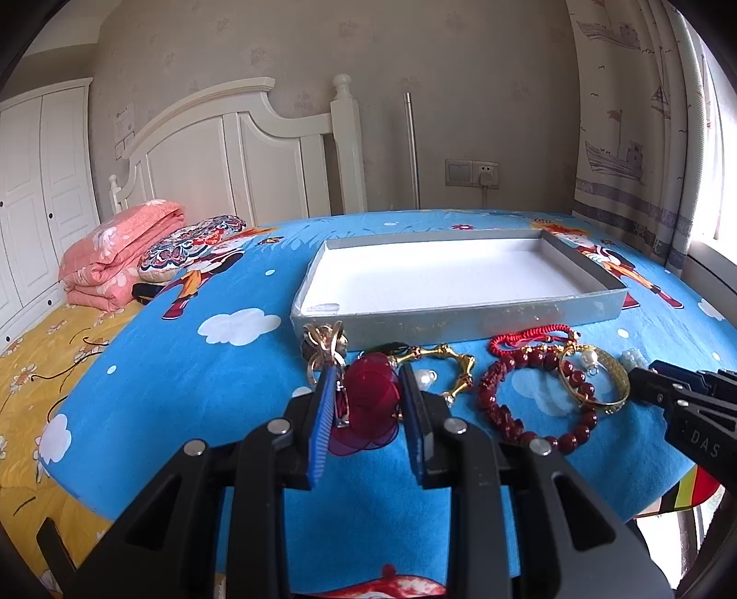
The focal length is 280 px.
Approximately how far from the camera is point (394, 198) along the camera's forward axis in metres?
0.903

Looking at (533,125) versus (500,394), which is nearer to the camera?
(500,394)

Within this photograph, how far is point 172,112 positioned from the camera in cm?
79.0

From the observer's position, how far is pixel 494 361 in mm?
180

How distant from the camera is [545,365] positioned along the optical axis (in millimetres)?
163

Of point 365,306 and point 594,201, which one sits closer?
point 365,306

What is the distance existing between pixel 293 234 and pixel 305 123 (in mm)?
565

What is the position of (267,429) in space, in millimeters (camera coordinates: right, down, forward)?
(-28, 35, 70)

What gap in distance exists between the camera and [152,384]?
18.0 cm

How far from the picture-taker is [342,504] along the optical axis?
10.7cm

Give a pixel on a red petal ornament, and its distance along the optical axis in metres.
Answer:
[371,402], 0.105 metres

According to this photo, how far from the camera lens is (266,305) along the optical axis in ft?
0.910

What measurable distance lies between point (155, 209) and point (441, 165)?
3.692ft

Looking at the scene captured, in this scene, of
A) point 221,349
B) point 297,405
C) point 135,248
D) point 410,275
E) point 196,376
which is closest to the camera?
point 297,405

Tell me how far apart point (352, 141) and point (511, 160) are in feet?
1.672

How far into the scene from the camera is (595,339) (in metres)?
0.179

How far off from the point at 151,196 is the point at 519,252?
61.45 inches

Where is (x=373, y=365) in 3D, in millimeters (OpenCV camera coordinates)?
(2, 25, 114)
